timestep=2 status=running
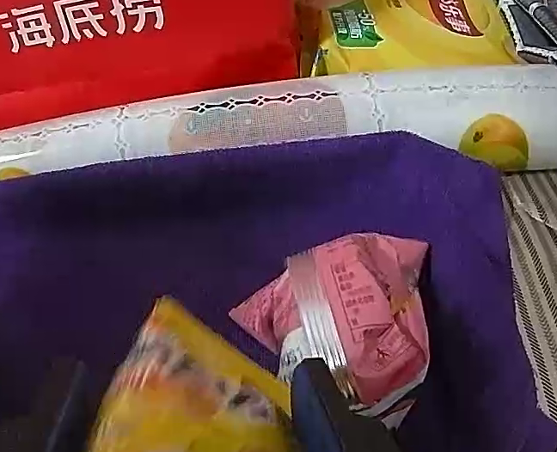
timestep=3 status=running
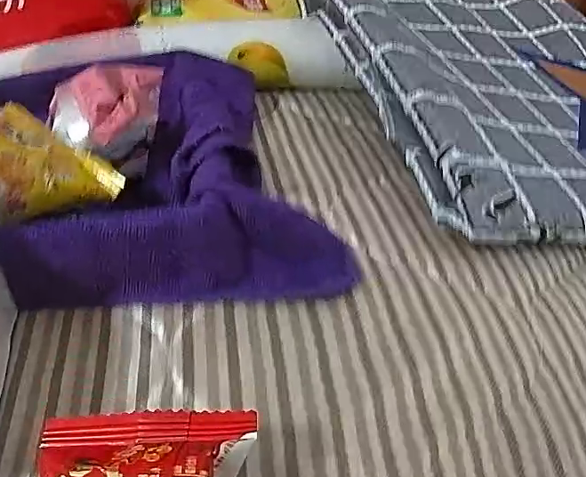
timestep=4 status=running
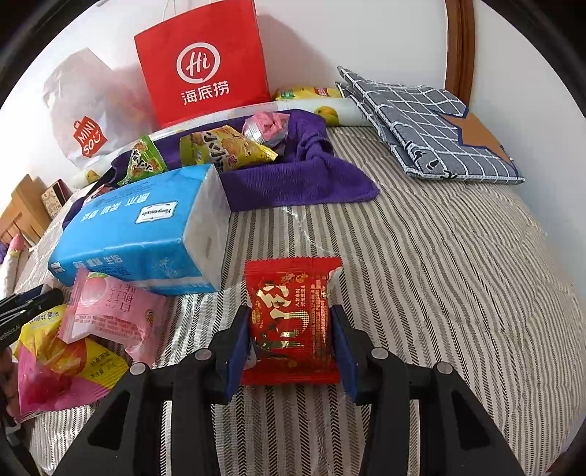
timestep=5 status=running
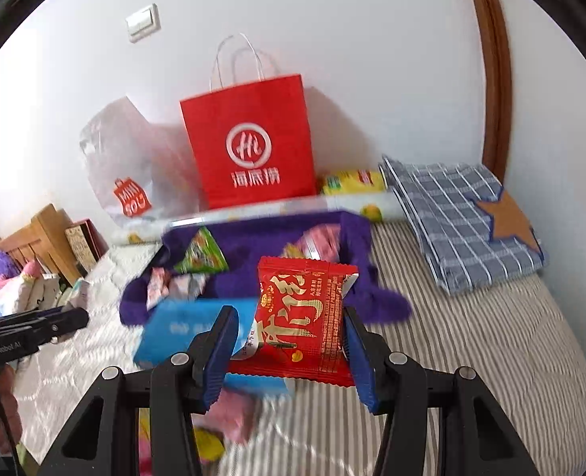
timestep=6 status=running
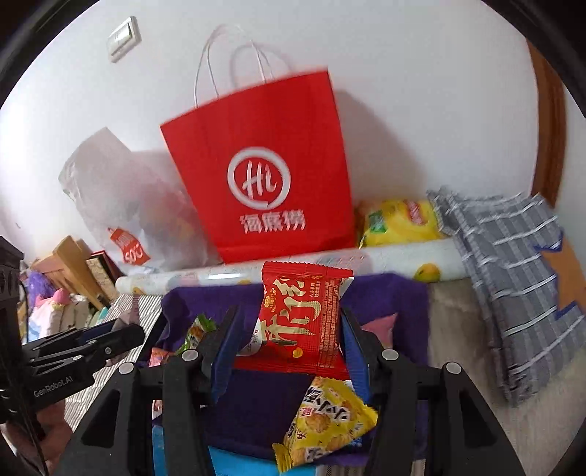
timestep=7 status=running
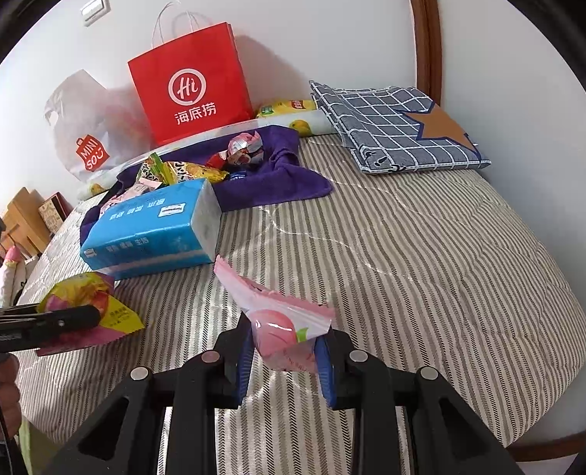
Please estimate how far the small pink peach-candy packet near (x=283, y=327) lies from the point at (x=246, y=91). 493 mm
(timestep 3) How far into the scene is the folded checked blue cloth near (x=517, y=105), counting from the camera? 329 mm
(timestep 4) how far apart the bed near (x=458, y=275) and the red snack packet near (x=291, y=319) 131 mm
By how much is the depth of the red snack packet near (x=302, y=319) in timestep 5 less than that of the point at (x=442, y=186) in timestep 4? 102 mm
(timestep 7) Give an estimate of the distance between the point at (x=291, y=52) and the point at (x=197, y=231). 509 mm
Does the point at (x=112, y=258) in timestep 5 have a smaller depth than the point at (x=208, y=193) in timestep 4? Nope
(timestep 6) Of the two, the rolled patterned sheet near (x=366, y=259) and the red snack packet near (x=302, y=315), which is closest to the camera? The red snack packet
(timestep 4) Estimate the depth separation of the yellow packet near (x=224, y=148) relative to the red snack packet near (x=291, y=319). 61 mm
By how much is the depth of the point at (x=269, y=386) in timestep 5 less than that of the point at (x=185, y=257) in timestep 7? 29 mm
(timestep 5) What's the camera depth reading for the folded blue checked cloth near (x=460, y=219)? 348 mm
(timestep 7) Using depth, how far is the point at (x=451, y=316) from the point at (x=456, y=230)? 110 mm
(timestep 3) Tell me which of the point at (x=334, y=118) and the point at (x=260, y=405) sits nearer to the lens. The point at (x=260, y=405)
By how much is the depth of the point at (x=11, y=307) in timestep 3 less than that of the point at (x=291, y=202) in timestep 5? 251 mm
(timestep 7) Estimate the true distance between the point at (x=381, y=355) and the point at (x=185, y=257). 188 mm
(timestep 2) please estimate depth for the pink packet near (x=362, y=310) 146 mm
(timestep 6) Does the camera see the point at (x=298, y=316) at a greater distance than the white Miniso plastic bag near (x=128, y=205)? Nope
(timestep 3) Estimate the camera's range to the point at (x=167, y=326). 197 mm
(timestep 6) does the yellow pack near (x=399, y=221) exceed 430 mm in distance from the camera Nope
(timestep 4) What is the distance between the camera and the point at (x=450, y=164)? 193 mm
